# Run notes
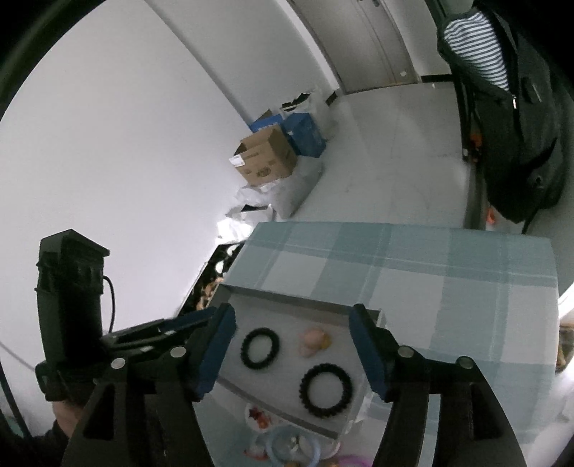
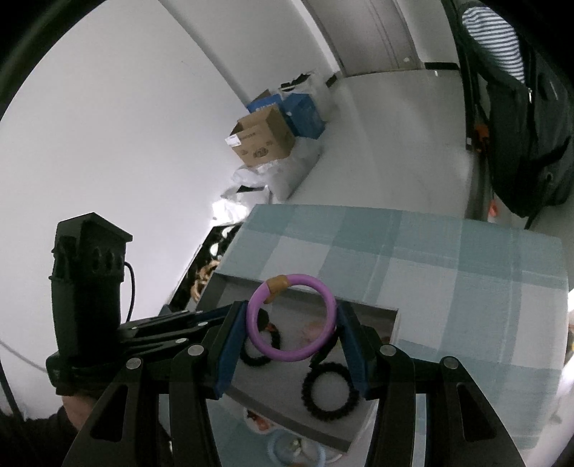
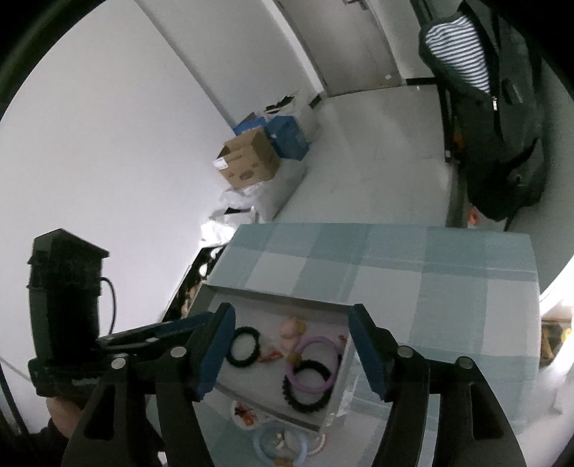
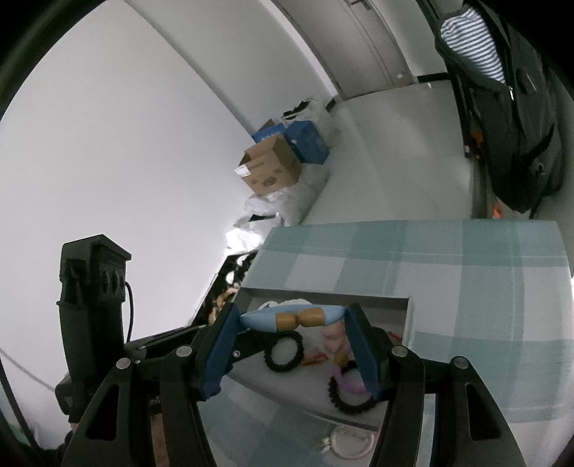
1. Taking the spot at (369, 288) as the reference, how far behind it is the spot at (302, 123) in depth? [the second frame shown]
About 87.4 cm
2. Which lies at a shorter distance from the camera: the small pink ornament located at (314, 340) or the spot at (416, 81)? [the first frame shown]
The small pink ornament located at (314, 340)
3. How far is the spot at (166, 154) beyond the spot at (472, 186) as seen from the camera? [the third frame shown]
About 54.7 cm
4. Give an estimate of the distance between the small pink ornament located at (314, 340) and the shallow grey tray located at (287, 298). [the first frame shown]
About 4.7 cm
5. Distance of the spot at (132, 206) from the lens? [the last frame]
About 75.4 cm
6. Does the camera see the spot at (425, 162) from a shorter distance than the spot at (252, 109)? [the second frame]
Yes
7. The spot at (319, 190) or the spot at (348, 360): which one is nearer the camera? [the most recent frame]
The spot at (348, 360)
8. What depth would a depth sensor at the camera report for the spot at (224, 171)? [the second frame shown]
About 106.0 cm
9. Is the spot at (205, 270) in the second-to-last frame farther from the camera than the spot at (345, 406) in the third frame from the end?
Yes
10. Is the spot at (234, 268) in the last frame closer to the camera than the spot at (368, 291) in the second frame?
No
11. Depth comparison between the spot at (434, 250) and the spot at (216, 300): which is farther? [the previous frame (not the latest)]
The spot at (216, 300)
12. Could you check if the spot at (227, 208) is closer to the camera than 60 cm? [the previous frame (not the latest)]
No
